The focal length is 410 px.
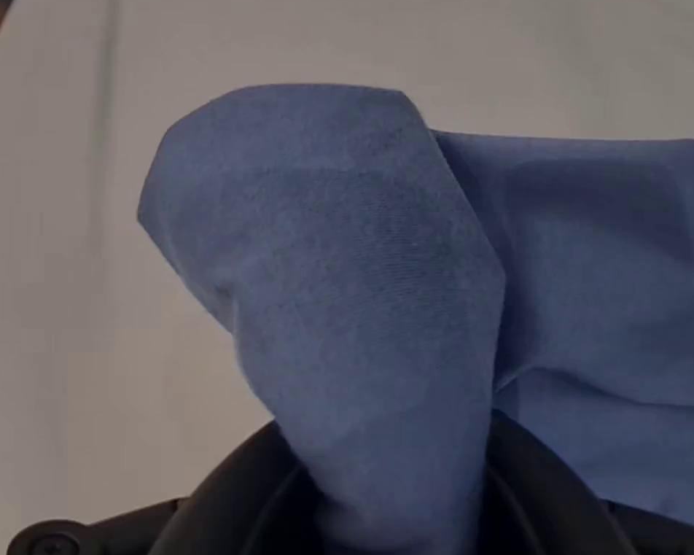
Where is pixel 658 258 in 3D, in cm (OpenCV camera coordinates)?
(13.2, -0.4, 14.3)

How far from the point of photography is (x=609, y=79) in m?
0.172

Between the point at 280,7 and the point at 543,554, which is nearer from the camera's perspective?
the point at 543,554

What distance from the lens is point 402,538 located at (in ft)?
0.254

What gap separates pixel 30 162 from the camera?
270 millimetres

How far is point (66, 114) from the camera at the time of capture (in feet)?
0.872

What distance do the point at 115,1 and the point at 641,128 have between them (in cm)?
41.8

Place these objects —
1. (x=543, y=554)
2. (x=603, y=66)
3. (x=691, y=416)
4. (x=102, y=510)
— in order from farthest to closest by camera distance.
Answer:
(x=102, y=510) → (x=603, y=66) → (x=691, y=416) → (x=543, y=554)

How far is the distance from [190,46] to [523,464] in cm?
29.4

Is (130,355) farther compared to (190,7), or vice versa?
(190,7)

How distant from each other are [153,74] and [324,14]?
0.127m

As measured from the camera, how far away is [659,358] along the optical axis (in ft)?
0.478

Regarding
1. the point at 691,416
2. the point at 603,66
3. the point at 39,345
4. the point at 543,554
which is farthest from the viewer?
the point at 39,345

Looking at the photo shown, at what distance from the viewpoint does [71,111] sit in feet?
0.867

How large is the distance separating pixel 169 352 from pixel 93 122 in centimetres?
17.8

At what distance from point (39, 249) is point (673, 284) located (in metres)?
0.381

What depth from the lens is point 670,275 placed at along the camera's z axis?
142mm

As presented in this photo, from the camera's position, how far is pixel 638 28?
6.66 inches

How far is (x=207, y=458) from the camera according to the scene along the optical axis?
20.0 cm

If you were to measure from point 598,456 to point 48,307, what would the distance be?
1.074ft

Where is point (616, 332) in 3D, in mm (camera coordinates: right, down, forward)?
(109, 26, 146)

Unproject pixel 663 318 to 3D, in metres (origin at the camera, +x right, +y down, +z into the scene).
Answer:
(0.134, 0.023, 0.144)

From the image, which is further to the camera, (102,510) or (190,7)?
(190,7)
